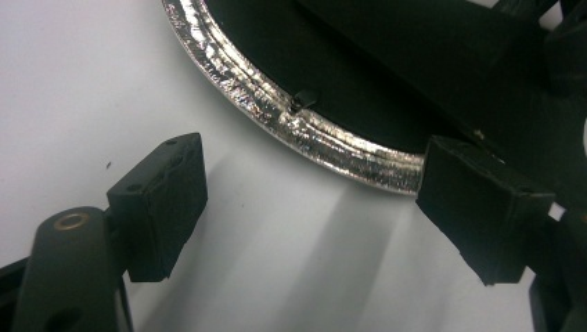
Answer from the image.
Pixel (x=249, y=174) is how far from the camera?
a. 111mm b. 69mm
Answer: a. 111mm
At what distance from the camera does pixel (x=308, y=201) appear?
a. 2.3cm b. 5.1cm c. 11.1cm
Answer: c. 11.1cm
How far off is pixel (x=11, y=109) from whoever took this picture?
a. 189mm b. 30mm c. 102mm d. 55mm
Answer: c. 102mm
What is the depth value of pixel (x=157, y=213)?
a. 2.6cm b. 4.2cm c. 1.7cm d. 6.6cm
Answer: d. 6.6cm
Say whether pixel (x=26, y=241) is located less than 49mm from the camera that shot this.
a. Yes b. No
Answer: b. No
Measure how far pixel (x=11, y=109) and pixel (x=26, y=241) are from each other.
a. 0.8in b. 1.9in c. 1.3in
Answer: b. 1.9in
